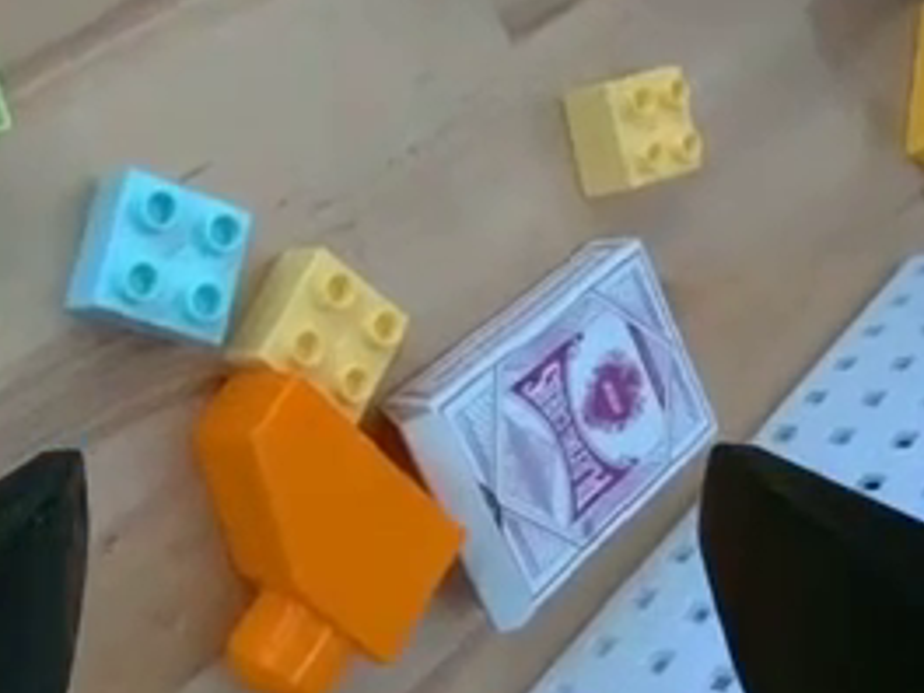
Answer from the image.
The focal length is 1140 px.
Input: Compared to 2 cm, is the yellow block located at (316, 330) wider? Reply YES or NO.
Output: YES
